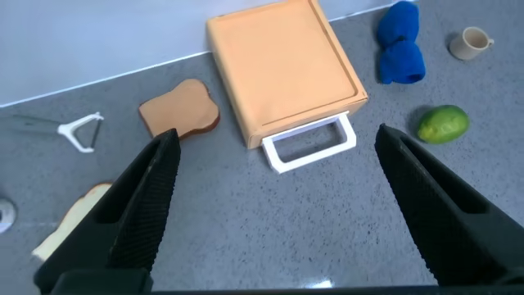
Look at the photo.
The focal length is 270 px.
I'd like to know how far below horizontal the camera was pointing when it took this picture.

72 deg

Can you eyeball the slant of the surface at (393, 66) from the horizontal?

47 deg

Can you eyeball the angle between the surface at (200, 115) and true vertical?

89 deg

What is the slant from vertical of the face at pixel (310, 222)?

90 deg

